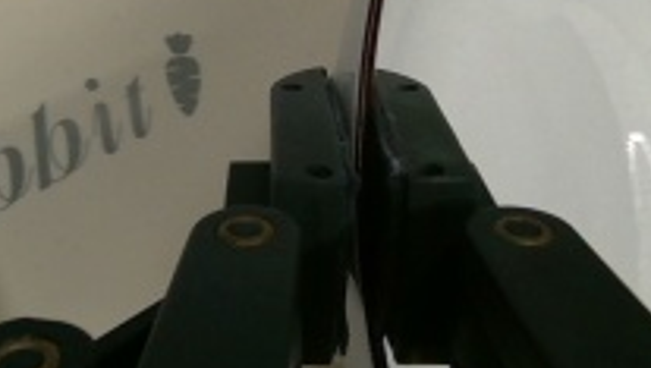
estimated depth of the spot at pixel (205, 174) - 6 in
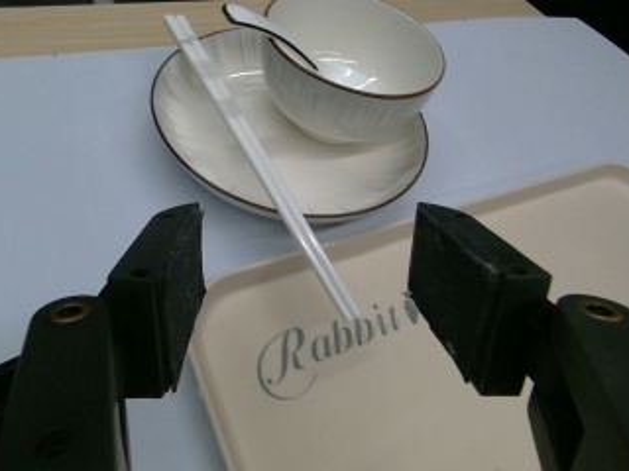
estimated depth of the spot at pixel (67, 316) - 3 in
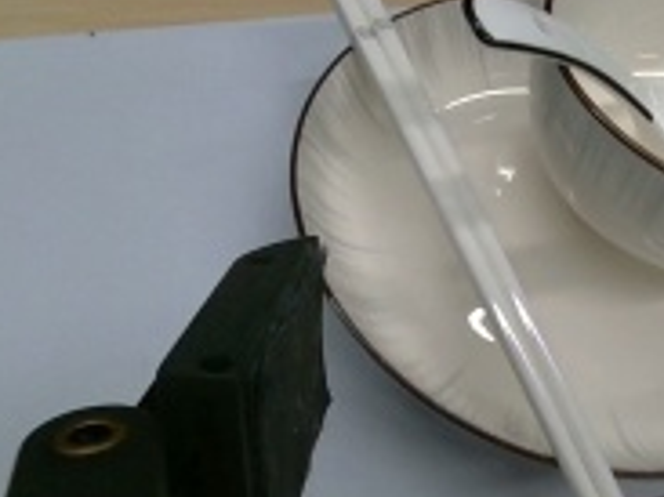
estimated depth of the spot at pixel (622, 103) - 8 in
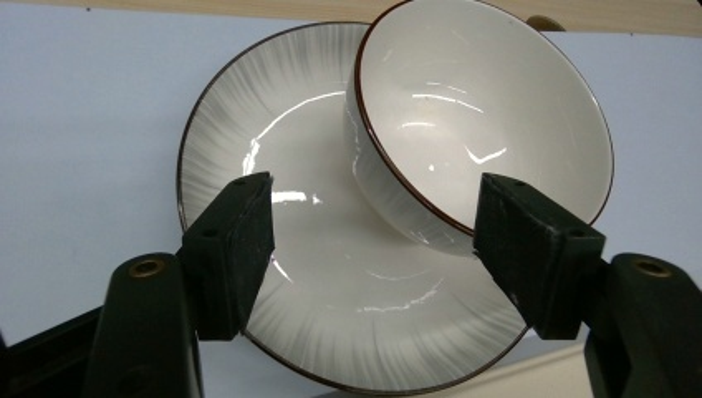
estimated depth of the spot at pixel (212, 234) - 3 in
